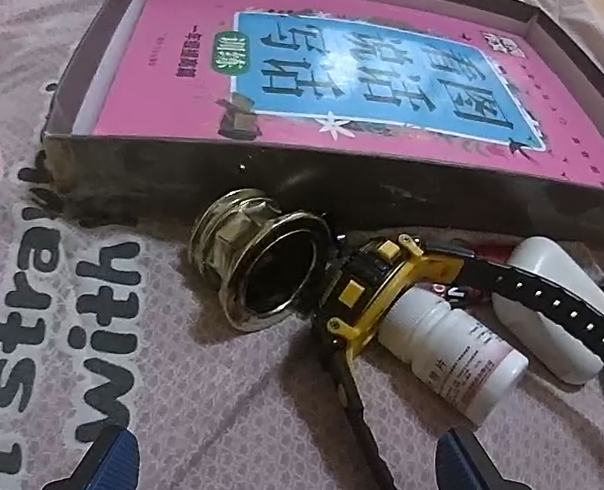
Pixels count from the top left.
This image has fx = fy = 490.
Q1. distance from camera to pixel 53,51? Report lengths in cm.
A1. Somewhere near 23.6 centimetres.

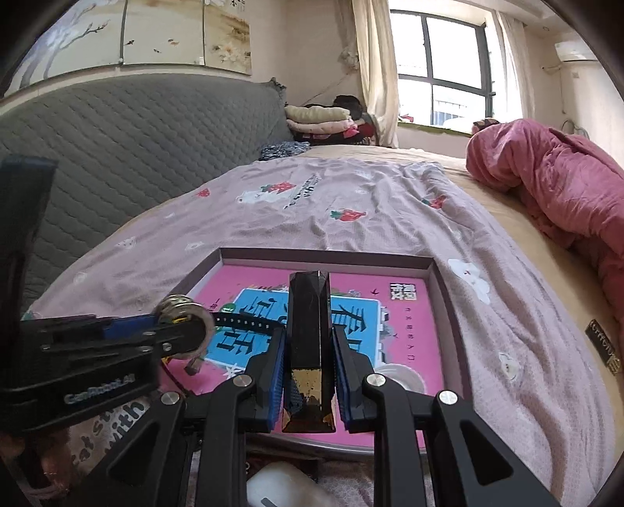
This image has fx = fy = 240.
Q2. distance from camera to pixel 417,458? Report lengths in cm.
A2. Somewhere near 4.1 centimetres.

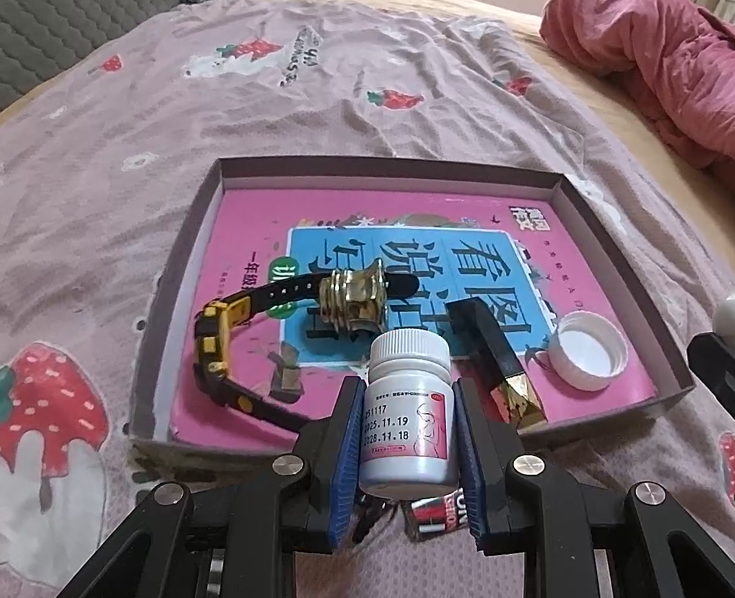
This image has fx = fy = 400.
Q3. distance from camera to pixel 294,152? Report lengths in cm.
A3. Somewhere near 35.6 centimetres.

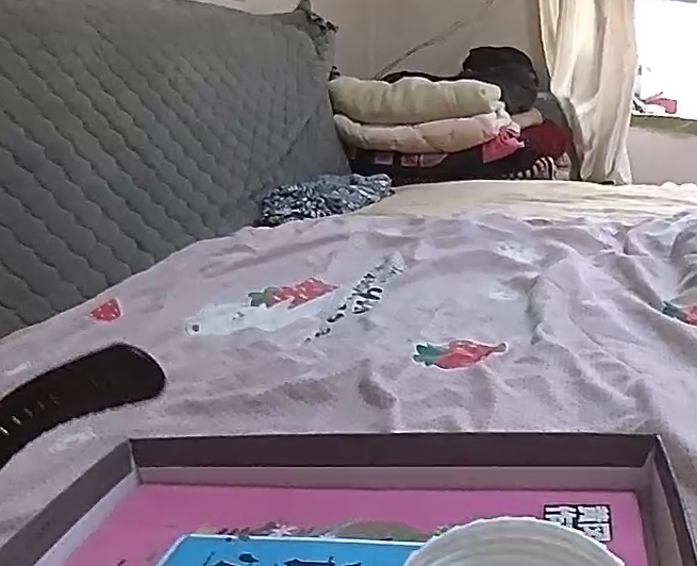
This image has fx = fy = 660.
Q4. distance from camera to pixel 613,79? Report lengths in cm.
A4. Somewhere near 236.8 centimetres.

